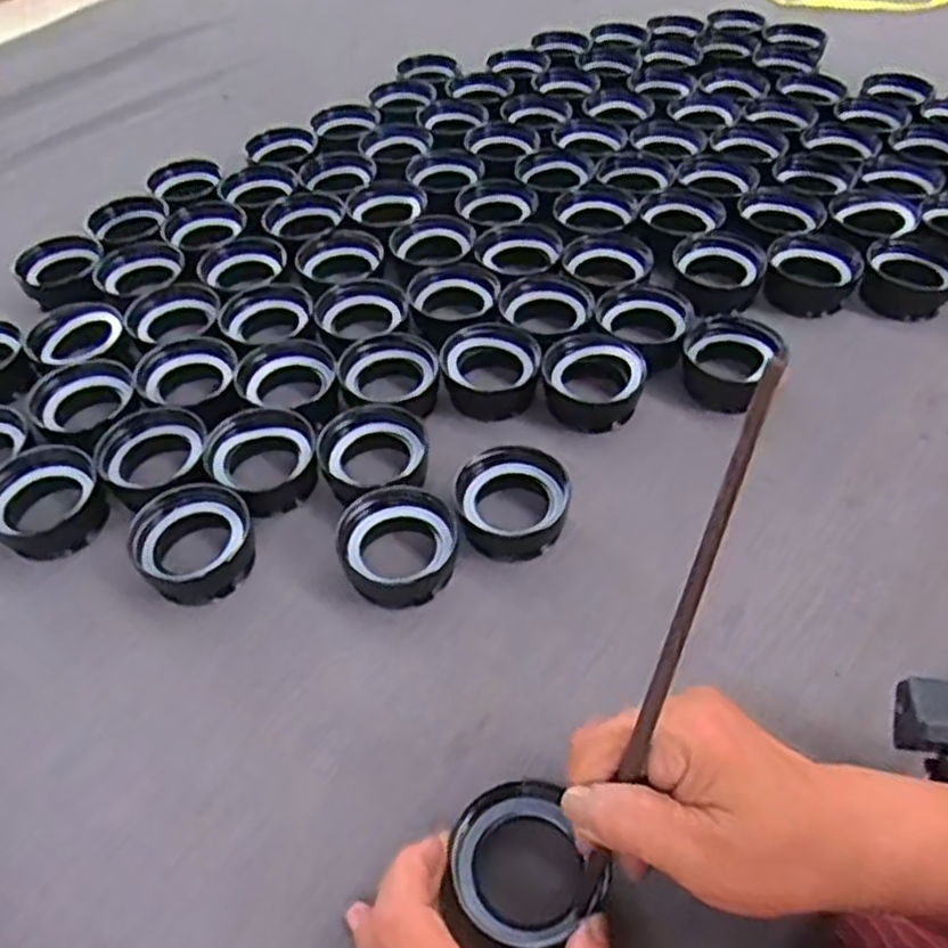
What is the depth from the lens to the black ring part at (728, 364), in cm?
57.1
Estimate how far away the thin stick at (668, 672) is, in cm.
30.5
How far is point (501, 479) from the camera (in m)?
0.480
